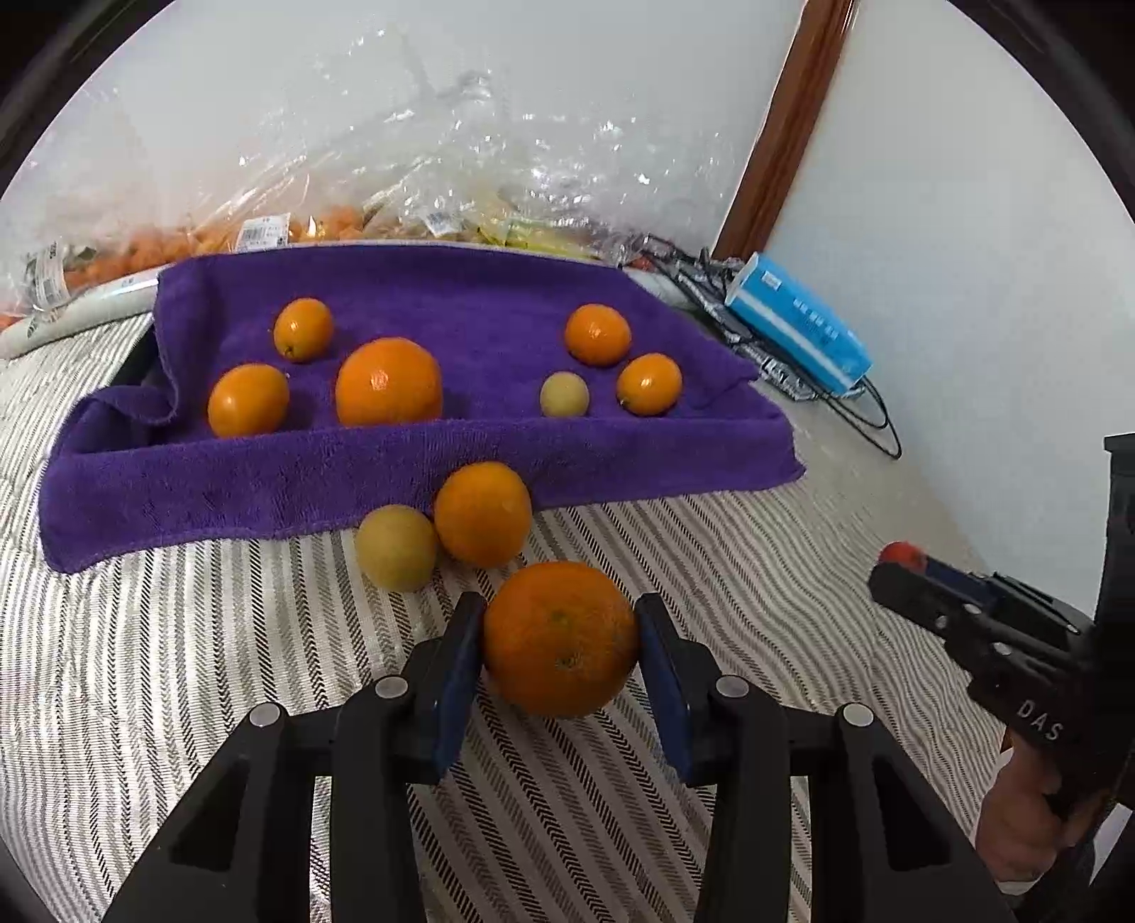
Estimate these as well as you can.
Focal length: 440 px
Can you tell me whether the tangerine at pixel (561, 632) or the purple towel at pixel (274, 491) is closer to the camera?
The tangerine
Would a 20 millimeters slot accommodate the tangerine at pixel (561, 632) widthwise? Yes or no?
No
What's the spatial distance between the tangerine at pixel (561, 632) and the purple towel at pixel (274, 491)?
4.0 inches
